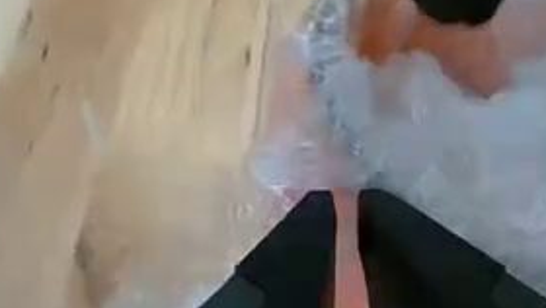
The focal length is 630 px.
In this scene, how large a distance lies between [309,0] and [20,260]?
0.17 m

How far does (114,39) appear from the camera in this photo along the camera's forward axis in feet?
0.86

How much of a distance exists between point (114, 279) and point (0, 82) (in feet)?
0.31

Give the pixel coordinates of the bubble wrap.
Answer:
(342, 176)

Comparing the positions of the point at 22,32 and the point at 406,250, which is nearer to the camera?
the point at 406,250

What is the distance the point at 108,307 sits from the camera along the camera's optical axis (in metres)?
0.20

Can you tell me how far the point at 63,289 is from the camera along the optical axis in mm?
203

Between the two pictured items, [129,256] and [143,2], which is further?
[143,2]

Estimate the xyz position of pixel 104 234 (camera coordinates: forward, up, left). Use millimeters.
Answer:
(215, -27, 56)

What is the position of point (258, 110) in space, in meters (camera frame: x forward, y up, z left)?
(0.254, 0.018, 0.006)

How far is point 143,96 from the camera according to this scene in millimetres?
249

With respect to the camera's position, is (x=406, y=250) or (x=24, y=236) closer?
(x=406, y=250)

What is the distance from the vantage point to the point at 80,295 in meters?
0.20

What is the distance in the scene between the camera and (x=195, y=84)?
257 mm

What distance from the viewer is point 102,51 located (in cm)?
25.9

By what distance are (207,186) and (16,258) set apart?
67 millimetres

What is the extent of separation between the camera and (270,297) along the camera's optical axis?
0.224 ft
